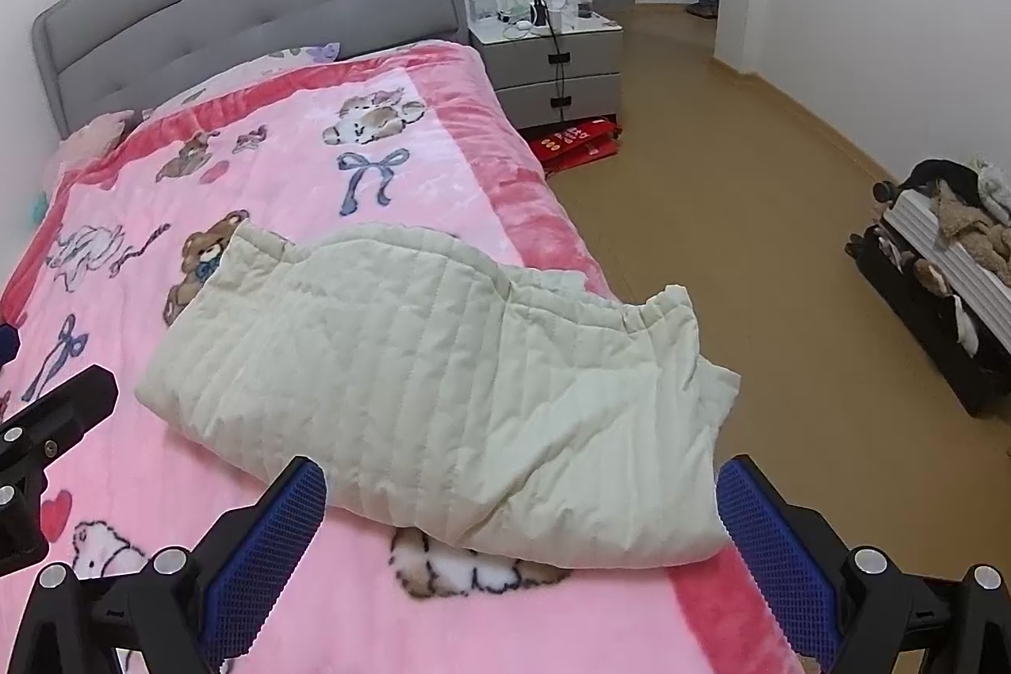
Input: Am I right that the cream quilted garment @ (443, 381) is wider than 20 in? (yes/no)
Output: no
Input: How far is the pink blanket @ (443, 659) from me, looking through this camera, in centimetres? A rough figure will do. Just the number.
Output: 30
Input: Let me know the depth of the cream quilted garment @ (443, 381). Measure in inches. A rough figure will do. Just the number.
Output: 14
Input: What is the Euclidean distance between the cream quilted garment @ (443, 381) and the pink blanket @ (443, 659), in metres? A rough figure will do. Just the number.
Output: 0.22
